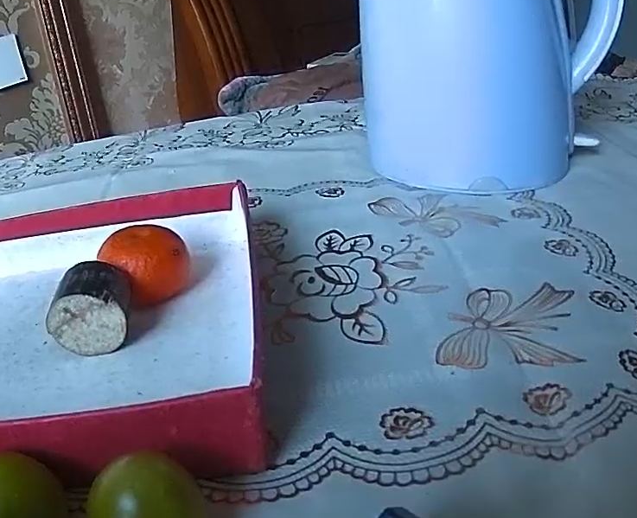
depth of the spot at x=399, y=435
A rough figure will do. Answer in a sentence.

The range from the camera to the spot at x=399, y=435 is 8 in.

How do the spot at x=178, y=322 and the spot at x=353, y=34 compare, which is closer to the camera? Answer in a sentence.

Comparing how far the spot at x=178, y=322 and the spot at x=353, y=34 are from the camera, the nearer is the spot at x=178, y=322.

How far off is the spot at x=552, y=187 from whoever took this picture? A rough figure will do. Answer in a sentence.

The photo places the spot at x=552, y=187 at a depth of 16 in.

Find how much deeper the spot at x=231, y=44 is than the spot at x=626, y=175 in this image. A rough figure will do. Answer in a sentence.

How much farther the spot at x=231, y=44 is than the spot at x=626, y=175 from the camera: 32 in.

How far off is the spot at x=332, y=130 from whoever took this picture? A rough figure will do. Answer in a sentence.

The spot at x=332, y=130 is at a depth of 23 in.

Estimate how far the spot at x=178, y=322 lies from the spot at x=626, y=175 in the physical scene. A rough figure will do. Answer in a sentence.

Taking depth into account, the spot at x=626, y=175 and the spot at x=178, y=322 are 13 in apart.

